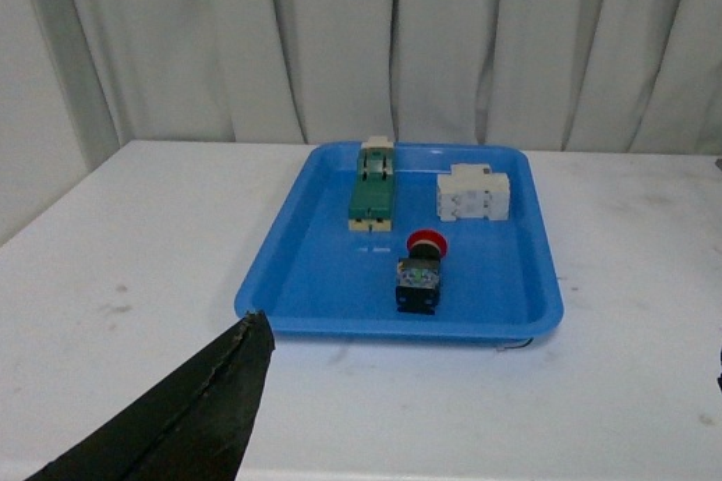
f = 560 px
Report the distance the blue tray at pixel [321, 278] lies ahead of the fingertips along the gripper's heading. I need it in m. Around 0.331 m.
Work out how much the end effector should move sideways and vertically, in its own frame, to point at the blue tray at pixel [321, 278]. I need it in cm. Left: 11.5 cm, down: 24.7 cm.
